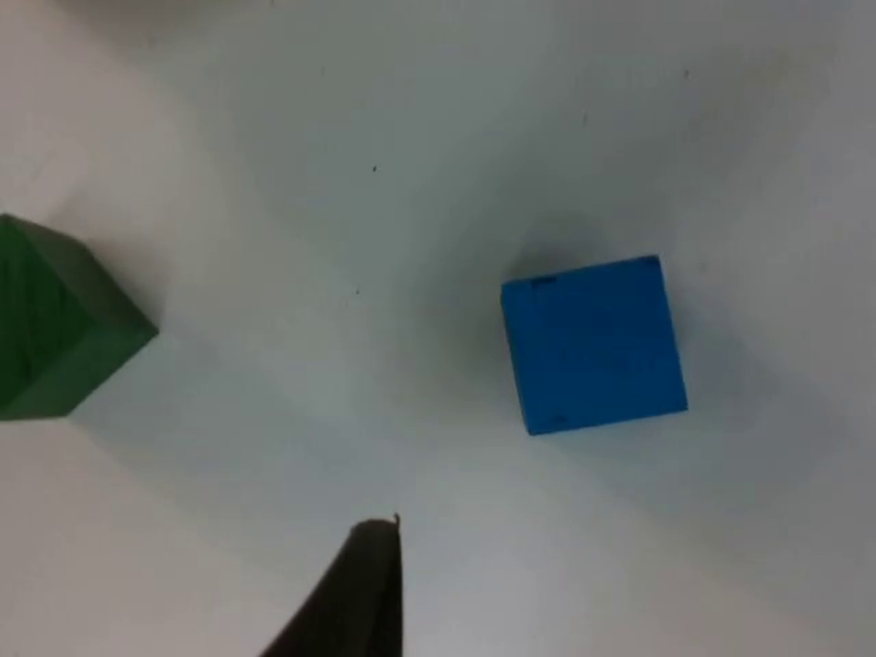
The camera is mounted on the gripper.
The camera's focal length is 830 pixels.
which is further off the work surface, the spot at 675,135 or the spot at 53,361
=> The spot at 53,361.
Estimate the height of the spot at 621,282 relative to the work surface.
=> 50 millimetres.
